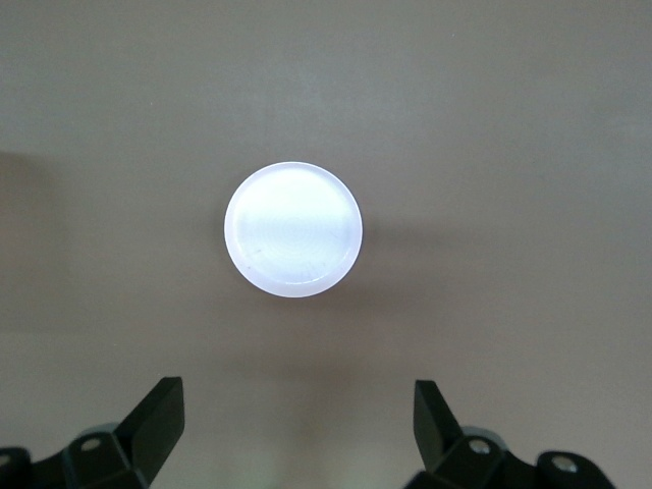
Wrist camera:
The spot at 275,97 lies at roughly 50.9 centimetres from the camera.
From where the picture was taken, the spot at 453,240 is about 54.9 centimetres away.
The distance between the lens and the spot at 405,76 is 50.5 centimetres.
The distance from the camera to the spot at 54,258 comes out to 55.2 centimetres.
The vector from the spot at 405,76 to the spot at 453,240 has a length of 22.8 centimetres.
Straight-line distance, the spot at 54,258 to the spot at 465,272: 58.1 centimetres.
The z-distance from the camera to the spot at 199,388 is 59.5 centimetres.
